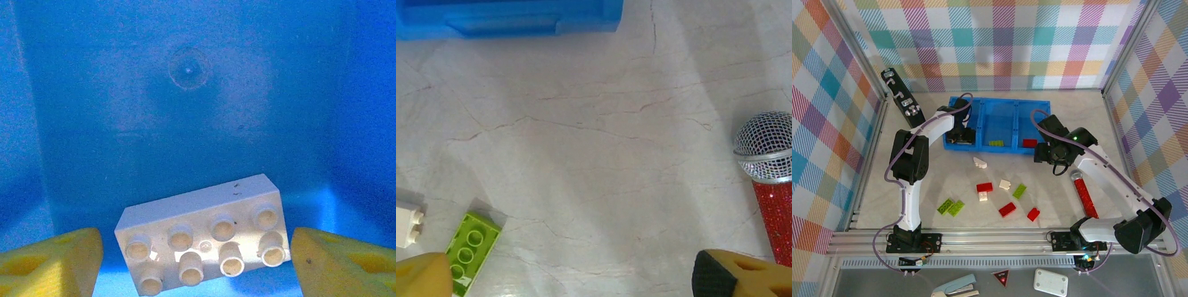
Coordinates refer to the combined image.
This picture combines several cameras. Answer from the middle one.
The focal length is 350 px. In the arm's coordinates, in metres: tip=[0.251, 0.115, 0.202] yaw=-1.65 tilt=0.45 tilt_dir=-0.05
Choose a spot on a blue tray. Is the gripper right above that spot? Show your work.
Blue tray: pixel (579, 18)
Spot straight below the gripper: (574, 180)
Error right in the image ≈ 0.005 m
Error up in the image ≈ 0.111 m
Image right, in the arm's axes = (cos(yaw), sin(yaw)) = (cos(-1.65), sin(-1.65)) = (-0.079, -0.997)
Image up, in the arm's axes = (-sin(yaw), cos(yaw)) = (0.997, -0.079)
Move = error right × image right + error up × image up = 0.005 × (-0.079, -0.997) + 0.111 × (0.997, -0.079) = (0.110, -0.014) m
Goal = tip + move = (0.251, 0.115) + (0.110, -0.014) = (0.361, 0.101) m
Distance to move = √(0.110² + (-0.014)²) = 0.111 m
Lined up (within 0.02 m)? 0.111 ≥ 0.02, so no
